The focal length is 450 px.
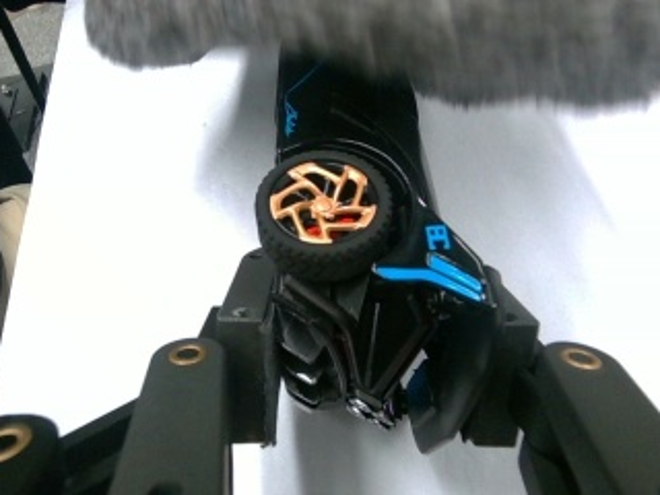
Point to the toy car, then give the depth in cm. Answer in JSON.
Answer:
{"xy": [370, 298], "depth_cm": 7.8}

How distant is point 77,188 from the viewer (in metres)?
0.162

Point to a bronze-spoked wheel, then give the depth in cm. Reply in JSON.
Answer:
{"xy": [326, 215], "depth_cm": 8.1}

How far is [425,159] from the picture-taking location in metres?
0.161

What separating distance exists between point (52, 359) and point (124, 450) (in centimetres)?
9.8

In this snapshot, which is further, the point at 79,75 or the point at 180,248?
the point at 79,75

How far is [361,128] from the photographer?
0.101 metres

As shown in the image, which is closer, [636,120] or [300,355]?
[300,355]

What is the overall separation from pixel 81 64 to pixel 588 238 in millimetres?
218

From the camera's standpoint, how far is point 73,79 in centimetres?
19.4

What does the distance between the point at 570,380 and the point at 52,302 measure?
0.467 ft

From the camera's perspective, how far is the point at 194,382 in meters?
0.062

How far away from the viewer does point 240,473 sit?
0.112 m

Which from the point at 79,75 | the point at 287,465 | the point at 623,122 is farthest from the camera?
the point at 79,75

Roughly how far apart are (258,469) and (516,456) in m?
0.064

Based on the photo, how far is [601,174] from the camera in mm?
155

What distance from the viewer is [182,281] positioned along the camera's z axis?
0.140m

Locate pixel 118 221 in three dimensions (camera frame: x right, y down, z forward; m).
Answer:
(-0.074, -0.009, 0.153)

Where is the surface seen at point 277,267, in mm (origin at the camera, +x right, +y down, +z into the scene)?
(-9, 4, 80)

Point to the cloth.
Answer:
(411,46)
